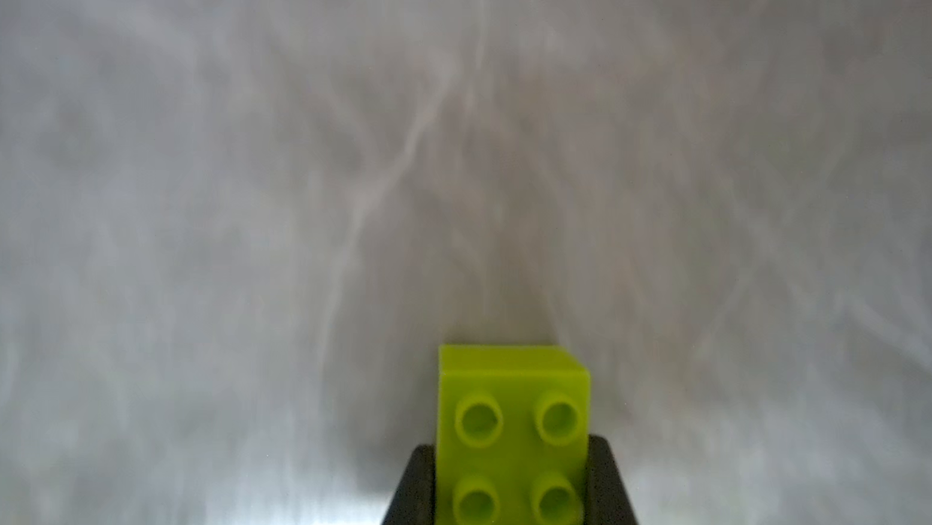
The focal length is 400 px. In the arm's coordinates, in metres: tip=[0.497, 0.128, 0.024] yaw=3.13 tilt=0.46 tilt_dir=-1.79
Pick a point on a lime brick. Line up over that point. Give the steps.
Lime brick: pixel (513, 430)
Going straight down, the gripper lands at: (480, 471)
Error right in the picture ≈ 0.004 m
Error up in the picture ≈ 0.016 m
Picture right, in the arm's axes = (cos(yaw), sin(yaw)) = (cos(3.13), sin(3.13)) = (-1.000, 0.012)
Picture up, in the arm's axes = (-sin(yaw), cos(yaw)) = (-0.012, -1.000)
Move = error right × picture right + error up × picture up = 0.004 × (-1.000, 0.012) + 0.016 × (-0.012, -1.000) = (-0.004, -0.016) m
New position = tip + move = (0.497, 0.128) + (-0.004, -0.016) = (0.493, 0.112) m
Distance to move = √((-0.004)² + (-0.016)²) = 0.016 m
Lined up already (within 0.02 m)? 0.016 < 0.02, so yes
